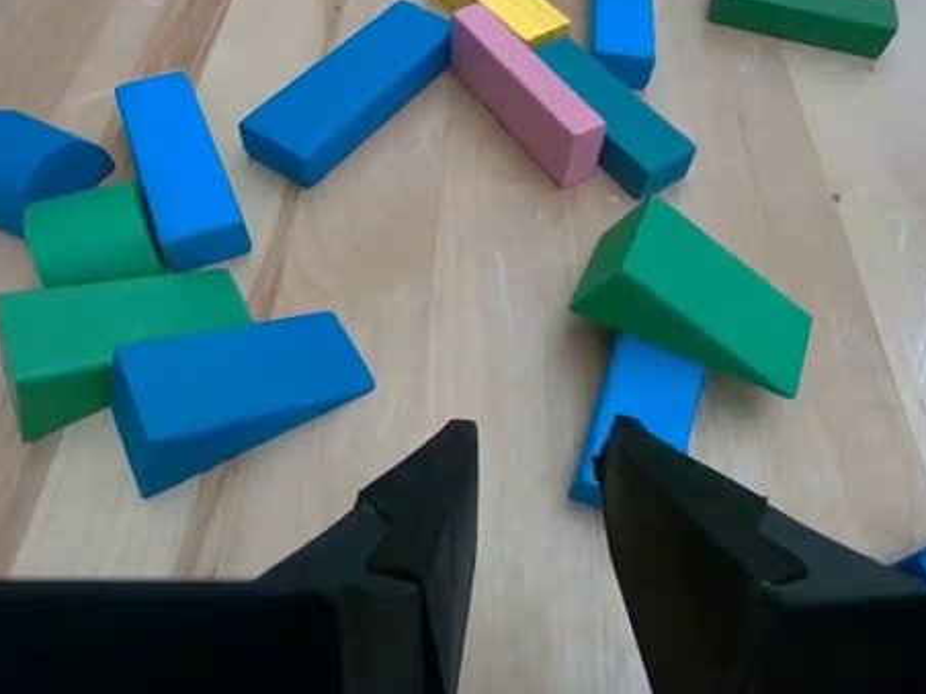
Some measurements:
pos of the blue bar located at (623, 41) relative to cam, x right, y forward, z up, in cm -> (5.6, 25.6, 11.2)
